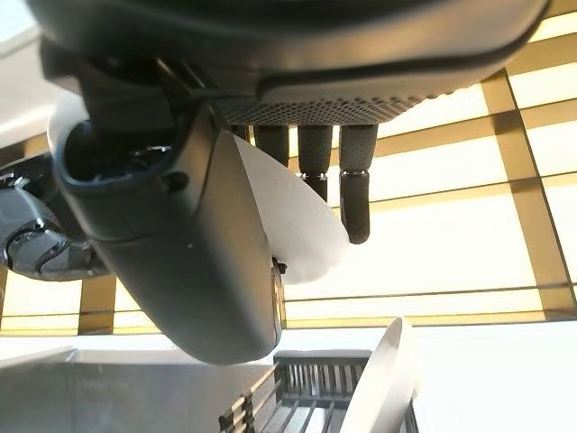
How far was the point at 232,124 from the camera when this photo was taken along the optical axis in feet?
0.279

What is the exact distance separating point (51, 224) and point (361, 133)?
0.241 meters

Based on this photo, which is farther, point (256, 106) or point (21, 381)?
point (21, 381)

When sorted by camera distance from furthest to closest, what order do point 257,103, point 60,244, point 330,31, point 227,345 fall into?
point 60,244, point 227,345, point 257,103, point 330,31

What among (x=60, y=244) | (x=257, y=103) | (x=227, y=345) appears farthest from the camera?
(x=60, y=244)

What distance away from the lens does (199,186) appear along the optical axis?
0.063 m

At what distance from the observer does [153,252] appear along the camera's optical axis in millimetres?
69

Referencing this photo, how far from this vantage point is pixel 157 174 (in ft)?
0.177

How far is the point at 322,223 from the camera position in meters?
0.127

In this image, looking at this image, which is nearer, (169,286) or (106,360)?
(169,286)

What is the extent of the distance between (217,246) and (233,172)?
2.1 centimetres

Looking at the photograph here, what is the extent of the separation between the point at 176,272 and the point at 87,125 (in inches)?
1.58

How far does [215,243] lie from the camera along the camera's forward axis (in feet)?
0.241

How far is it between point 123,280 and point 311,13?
7.8 centimetres

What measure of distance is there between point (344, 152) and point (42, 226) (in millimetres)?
236

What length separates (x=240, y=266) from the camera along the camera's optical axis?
0.085 m

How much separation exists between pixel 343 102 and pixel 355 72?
1.5 centimetres

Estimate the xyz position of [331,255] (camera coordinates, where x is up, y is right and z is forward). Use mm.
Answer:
(-15, 23, 135)

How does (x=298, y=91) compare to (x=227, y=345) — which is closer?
(x=298, y=91)

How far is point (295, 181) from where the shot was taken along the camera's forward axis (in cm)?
11.4

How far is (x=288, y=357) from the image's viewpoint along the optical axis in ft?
1.536

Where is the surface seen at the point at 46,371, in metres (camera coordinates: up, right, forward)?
(-0.329, -0.534, 0.608)

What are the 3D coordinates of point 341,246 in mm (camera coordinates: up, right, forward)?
(-11, 27, 134)
